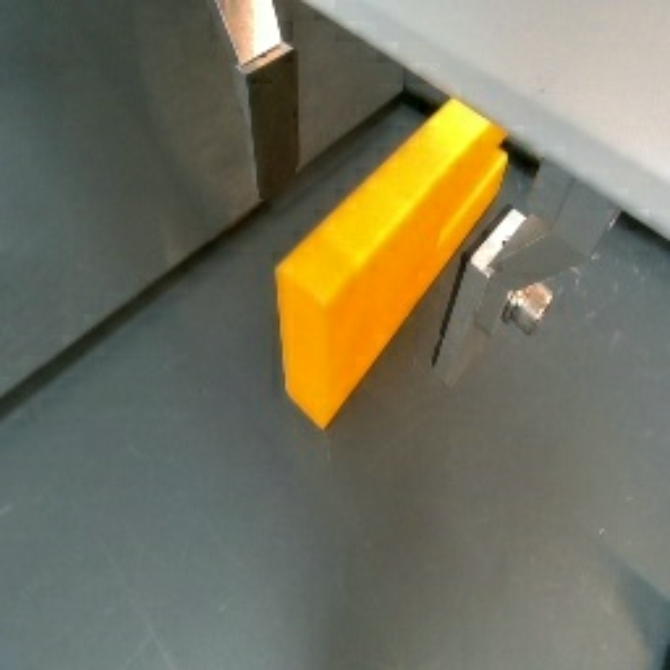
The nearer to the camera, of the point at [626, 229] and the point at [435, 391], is the point at [435, 391].
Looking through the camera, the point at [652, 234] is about 21.7 centimetres away.
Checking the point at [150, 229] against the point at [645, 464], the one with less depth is the point at [645, 464].
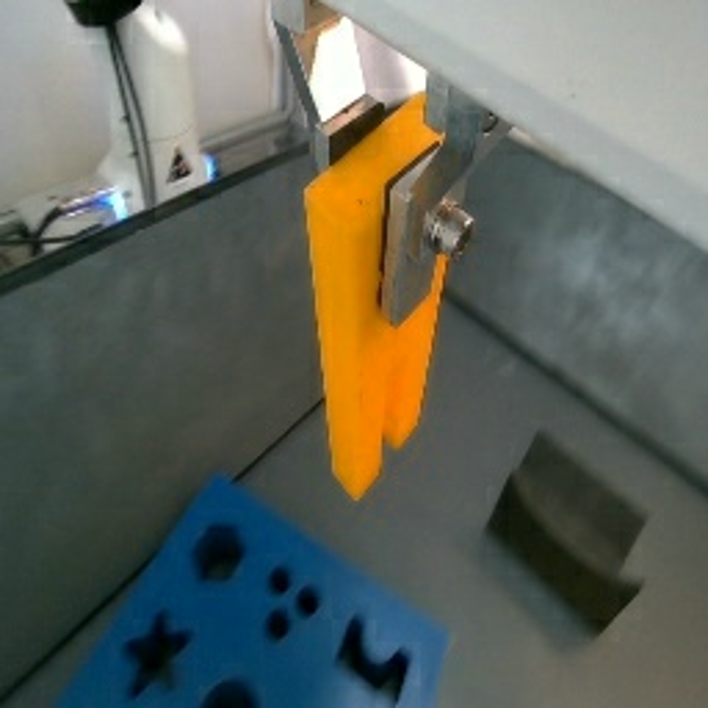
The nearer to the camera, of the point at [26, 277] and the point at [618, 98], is the point at [618, 98].
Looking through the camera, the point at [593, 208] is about 59.3 centimetres away.
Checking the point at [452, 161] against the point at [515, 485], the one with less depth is the point at [452, 161].
